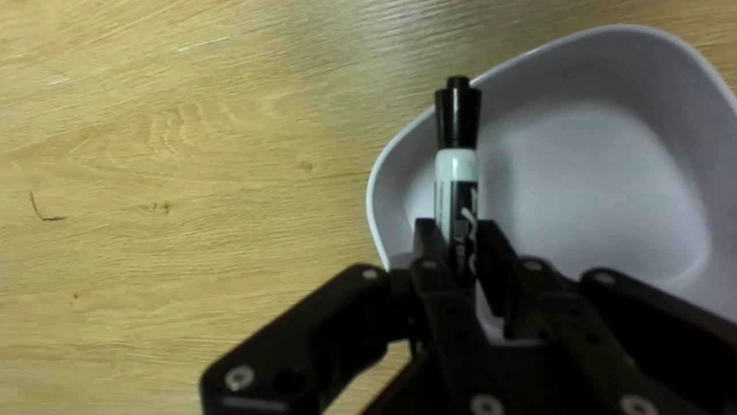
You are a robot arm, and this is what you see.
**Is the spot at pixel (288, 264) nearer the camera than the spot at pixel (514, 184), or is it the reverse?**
the spot at pixel (514, 184)

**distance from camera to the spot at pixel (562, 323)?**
9 cm

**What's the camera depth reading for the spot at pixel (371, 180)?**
23 cm

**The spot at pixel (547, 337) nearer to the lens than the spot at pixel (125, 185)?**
yes

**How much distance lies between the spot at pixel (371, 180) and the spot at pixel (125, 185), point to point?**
23 cm

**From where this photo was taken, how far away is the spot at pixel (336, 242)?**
31 cm

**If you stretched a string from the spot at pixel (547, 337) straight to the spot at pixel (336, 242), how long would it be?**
23 cm

